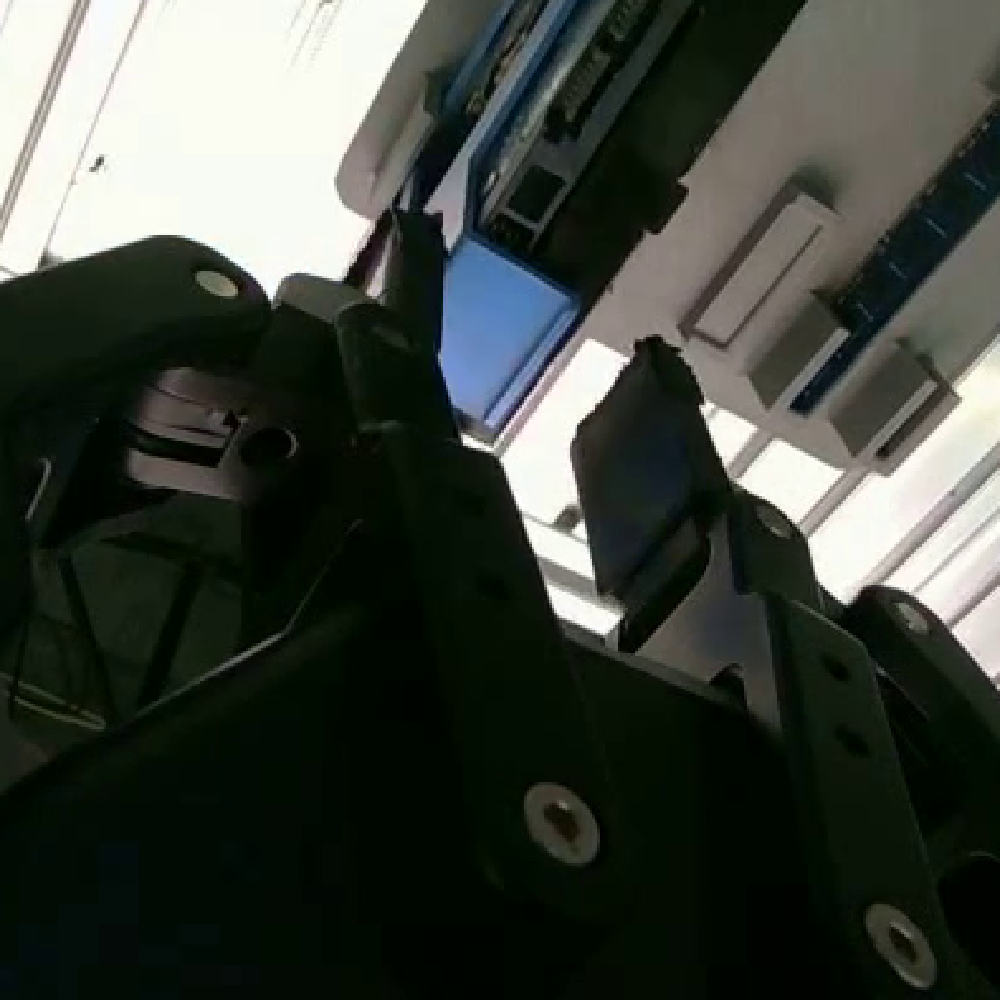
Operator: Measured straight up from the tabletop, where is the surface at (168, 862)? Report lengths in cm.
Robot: It's 26.2 cm up.
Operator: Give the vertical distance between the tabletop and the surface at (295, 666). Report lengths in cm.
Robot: It's 24.4 cm up.
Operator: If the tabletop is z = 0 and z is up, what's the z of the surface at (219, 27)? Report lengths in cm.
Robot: It's 0.0 cm up.
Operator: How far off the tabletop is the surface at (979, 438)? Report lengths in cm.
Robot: Its height is 0.0 cm.
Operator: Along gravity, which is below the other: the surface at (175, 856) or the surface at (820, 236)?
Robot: The surface at (820, 236) is lower.
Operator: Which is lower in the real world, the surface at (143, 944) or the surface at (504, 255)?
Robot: The surface at (504, 255) is lower.
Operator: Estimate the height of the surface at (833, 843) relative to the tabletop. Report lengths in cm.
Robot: It's 25.3 cm up.
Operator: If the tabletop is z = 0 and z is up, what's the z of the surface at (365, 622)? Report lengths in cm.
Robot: It's 23.7 cm up.
